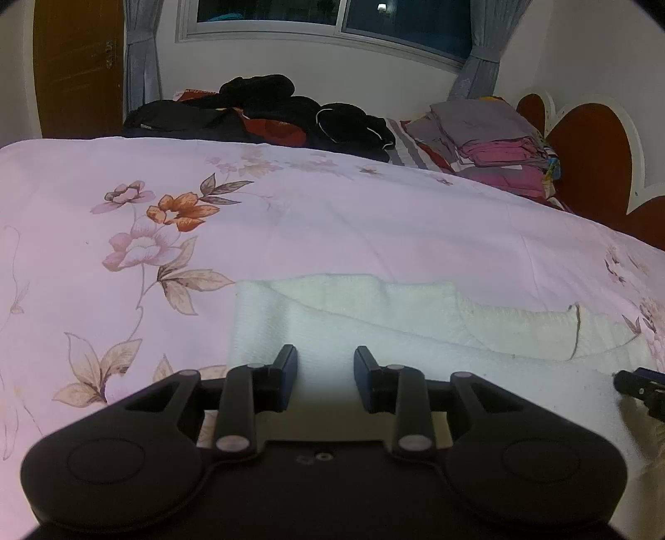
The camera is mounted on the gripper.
Tell me how far into the scene the white knitted garment seen at x=415, y=327 sits, measured from the camera. Roughly is fine. Close to 184mm.
Tell me how far into the scene the pink floral bedspread seen at x=332, y=207 sits, measured from the camera. Roughly is fine. Close to 262mm.
Tell me how far into the scene pixel x=240, y=420 sits, measured from the camera. Roughly is fine. Close to 69mm.
Tell me how far into the scene pixel x=327, y=72 sits, measured from the camera. Roughly is fine. Close to 1416mm.
Tell me how far into the scene pixel x=488, y=298 sits, measured from the camera. Roughly is fine. Close to 216mm.
Tell me how far into the scene pixel x=454, y=502 sits, measured from the camera. Roughly is fine. Close to 40mm.
